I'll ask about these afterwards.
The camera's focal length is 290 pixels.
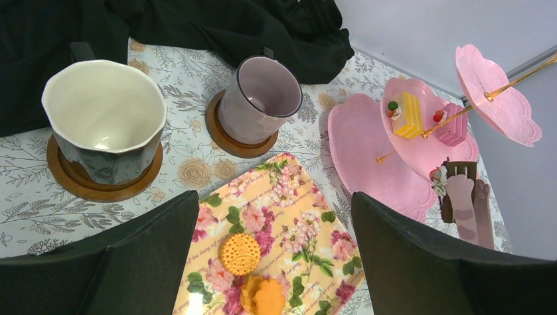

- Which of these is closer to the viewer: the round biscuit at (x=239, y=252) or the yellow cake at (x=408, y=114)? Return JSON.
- {"estimate": "round biscuit"}
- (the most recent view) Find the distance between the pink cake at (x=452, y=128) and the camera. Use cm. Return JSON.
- {"estimate_cm": 44}
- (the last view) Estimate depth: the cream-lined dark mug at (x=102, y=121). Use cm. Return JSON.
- {"estimate_cm": 29}
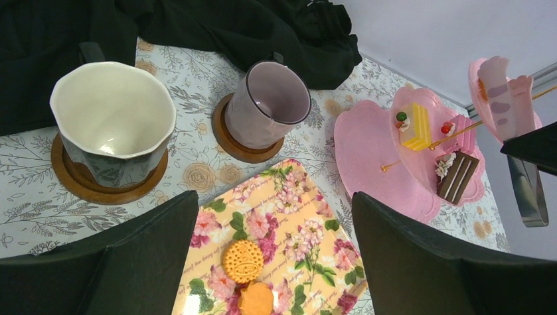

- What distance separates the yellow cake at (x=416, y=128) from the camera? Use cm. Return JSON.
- {"estimate_cm": 40}
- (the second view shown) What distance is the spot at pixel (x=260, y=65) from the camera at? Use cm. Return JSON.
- {"estimate_cm": 34}
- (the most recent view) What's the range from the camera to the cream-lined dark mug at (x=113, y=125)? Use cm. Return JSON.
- {"estimate_cm": 29}
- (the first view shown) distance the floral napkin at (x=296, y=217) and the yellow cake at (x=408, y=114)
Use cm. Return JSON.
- {"estimate_cm": 22}
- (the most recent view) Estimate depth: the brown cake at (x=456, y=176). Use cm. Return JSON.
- {"estimate_cm": 39}
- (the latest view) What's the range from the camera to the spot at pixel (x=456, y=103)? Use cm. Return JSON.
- {"estimate_cm": 83}
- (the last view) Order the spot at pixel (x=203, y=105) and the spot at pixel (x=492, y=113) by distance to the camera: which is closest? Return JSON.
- {"estimate": "spot at pixel (x=492, y=113)"}
